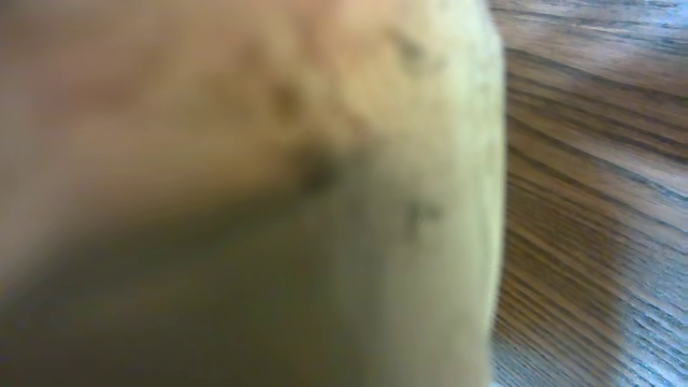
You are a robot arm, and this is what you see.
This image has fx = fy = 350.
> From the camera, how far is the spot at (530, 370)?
~143 millimeters
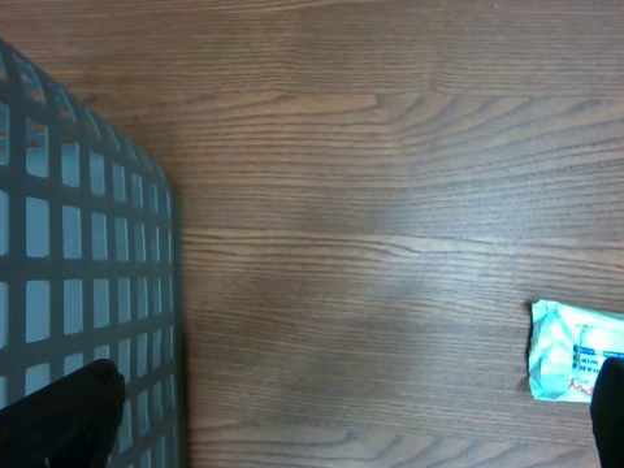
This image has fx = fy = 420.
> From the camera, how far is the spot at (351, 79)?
~371 millimeters
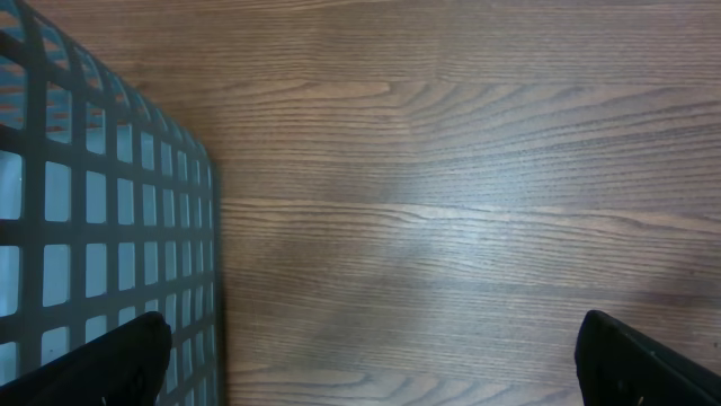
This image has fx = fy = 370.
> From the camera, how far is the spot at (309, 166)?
~369 millimeters
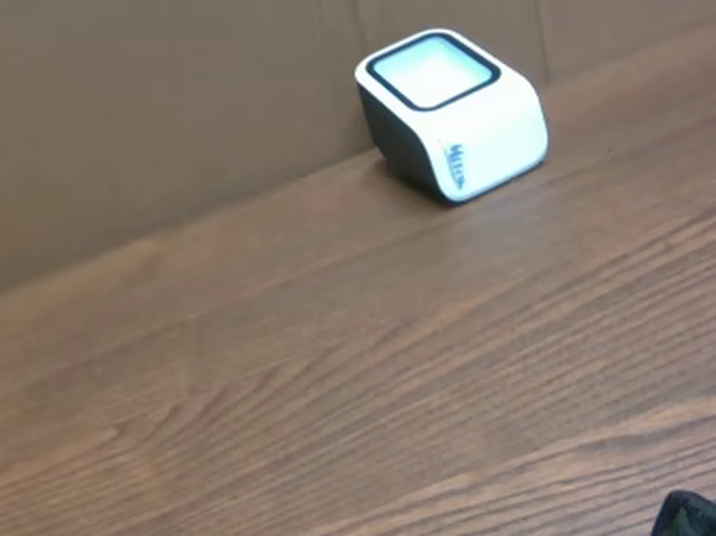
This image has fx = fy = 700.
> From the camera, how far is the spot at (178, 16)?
~551 millimeters
